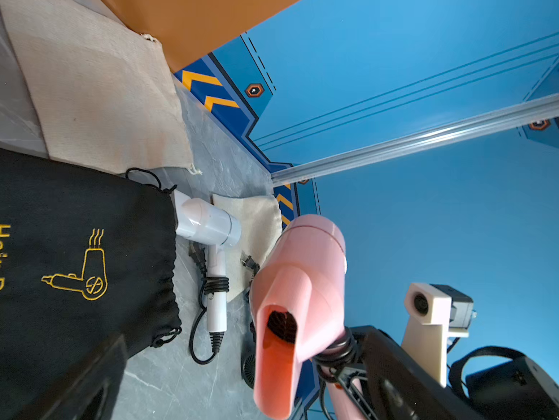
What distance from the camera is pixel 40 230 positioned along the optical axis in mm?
198

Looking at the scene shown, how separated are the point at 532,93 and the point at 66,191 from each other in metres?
1.074

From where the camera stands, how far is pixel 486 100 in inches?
29.65

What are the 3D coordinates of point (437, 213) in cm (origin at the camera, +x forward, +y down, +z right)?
(82.9, 1.0, 47.8)

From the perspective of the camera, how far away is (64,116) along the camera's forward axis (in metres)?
0.237

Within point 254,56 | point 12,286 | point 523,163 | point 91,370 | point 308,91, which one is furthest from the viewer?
point 523,163

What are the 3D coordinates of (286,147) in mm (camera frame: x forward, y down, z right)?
(840, -201, 17)

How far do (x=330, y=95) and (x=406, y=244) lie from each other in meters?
0.503

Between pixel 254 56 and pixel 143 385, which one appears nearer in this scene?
pixel 143 385

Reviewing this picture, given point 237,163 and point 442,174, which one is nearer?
point 237,163

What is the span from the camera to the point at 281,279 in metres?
0.148

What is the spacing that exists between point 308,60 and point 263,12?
0.142 metres

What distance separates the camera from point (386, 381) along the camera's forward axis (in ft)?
0.290

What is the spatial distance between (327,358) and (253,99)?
1.770ft

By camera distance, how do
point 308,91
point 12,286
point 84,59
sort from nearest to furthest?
point 12,286, point 84,59, point 308,91

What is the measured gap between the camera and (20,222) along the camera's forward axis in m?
0.184

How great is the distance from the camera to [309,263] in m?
0.166

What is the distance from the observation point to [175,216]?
33.0 centimetres

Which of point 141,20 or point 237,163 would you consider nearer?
point 141,20

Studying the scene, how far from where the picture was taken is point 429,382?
0.074m

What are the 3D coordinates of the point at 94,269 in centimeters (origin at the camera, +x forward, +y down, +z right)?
(24.2, 6.1, -20.5)

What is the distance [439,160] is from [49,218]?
3.237 ft

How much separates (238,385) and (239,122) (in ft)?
1.941
